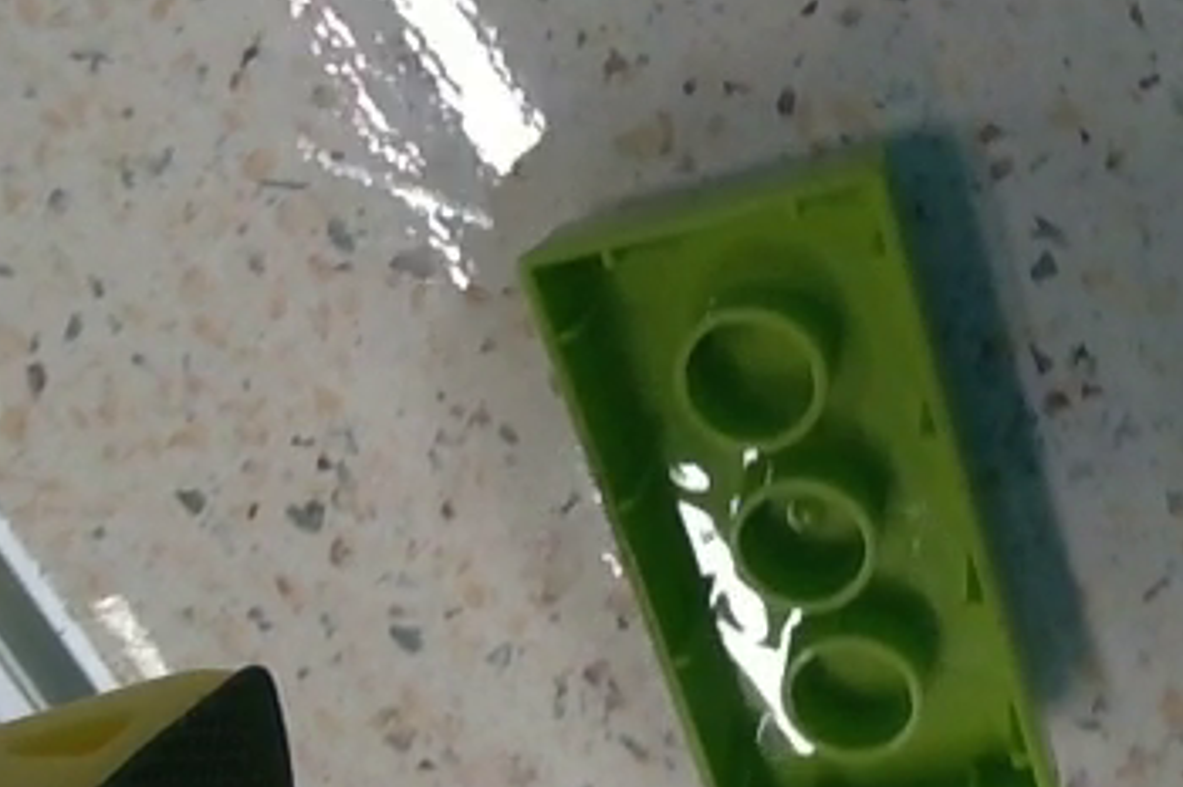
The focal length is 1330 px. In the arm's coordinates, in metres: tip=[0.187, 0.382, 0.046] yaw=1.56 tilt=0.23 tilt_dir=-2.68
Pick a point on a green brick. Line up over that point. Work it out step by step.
Green brick: pixel (735, 329)
Spot straight below the gripper: (828, 566)
Gap right in the image: about -0.007 m
Gap up in the image: about 0.021 m
Image right, in the arm's axes = (cos(yaw), sin(yaw)) = (cos(1.56), sin(1.56)) = (0.011, 1.000)
Image up, in the arm's axes = (-sin(yaw), cos(yaw)) = (-1.000, 0.011)
Move = gap right * image right + gap up * image up = -0.007 * (0.011, 1.000) + 0.021 * (-1.000, 0.011) = (-0.021, -0.007) m
Goal = tip + move = (0.187, 0.382) + (-0.021, -0.007) = (0.166, 0.375) m
Length of the move = sqrt((-0.021)^2 + (-0.007)^2) = 0.022 m
Lined up to begin with (within 0.02 m)? 0.022 >= 0.02, so no
